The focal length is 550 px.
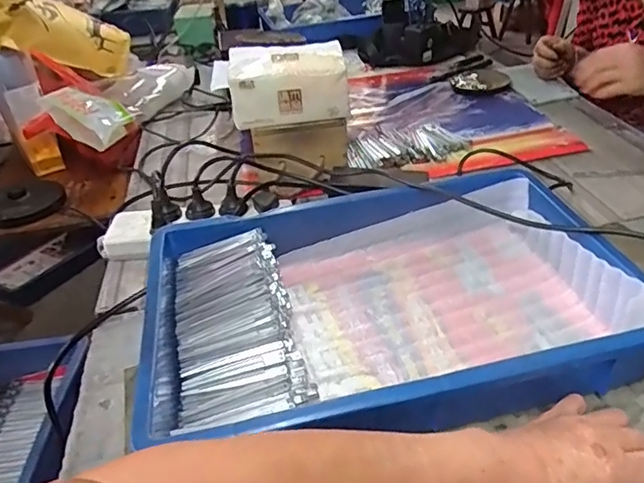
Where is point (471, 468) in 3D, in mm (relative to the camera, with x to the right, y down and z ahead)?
(92, 139, 331)

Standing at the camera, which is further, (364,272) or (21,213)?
(21,213)

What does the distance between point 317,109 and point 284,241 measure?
0.666 feet

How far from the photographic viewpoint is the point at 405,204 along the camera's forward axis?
61.9cm

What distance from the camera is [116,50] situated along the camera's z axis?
1.121m

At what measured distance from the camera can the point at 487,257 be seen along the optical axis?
0.607 m

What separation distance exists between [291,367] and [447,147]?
0.490 m

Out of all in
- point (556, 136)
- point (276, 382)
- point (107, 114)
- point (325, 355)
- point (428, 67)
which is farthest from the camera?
point (428, 67)

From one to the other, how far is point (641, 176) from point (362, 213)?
15.86 inches

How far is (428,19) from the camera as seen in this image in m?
1.133

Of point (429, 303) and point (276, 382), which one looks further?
point (429, 303)

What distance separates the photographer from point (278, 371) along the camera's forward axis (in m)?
0.452

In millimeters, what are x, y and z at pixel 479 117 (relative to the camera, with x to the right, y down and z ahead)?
(274, -216, 938)

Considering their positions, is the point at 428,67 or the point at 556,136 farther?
the point at 428,67

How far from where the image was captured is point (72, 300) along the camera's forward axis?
1.574m

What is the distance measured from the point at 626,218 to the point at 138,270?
1.966 feet

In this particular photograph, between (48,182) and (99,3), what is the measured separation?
67.4 cm

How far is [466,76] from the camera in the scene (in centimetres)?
104.5

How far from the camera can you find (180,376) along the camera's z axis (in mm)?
468

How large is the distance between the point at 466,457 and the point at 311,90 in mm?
495

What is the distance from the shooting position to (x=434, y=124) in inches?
35.58

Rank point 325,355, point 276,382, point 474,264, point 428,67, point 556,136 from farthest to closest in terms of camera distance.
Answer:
point 428,67, point 556,136, point 474,264, point 325,355, point 276,382

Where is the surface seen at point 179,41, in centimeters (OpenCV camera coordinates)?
(-32.8, -46.1, 127.9)
